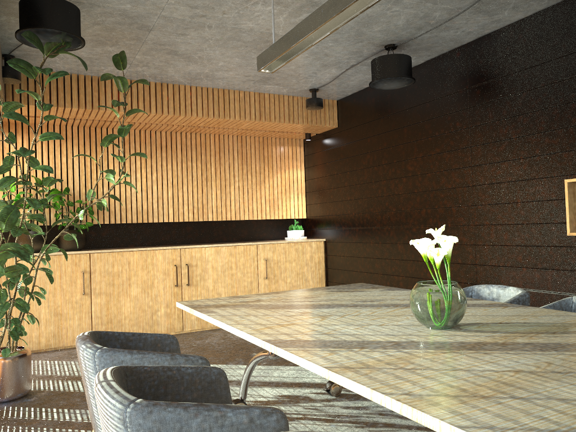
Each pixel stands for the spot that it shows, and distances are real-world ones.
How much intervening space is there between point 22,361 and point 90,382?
2.60 m

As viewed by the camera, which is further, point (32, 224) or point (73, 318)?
point (73, 318)

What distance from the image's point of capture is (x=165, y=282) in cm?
716

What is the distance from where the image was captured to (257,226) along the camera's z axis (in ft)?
28.6

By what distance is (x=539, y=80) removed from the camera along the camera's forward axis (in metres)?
4.83

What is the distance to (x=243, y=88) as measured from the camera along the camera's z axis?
23.4 feet

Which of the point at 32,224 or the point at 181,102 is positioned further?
the point at 181,102

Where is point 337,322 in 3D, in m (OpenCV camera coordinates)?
(0.29, 0.62, 2.91)

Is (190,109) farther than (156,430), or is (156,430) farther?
(190,109)

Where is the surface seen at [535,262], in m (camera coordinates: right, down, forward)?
(2.44, 0.46, 4.91)

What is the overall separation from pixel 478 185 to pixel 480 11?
1.81 metres

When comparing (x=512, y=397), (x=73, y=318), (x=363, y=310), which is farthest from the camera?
(x=73, y=318)

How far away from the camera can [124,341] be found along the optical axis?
302 cm

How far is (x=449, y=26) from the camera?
514cm

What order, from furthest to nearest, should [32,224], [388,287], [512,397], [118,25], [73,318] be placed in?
[73,318] > [32,224] > [118,25] > [388,287] > [512,397]

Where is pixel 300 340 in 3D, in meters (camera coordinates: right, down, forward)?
(0.06, 0.62, 2.48)

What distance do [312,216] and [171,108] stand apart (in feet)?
10.5

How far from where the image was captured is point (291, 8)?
180 inches

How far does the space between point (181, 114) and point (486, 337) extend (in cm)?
541

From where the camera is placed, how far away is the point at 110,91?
6.40 m

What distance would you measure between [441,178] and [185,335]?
4102 millimetres

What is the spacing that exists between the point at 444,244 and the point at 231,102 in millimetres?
5120

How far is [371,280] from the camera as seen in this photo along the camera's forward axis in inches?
287
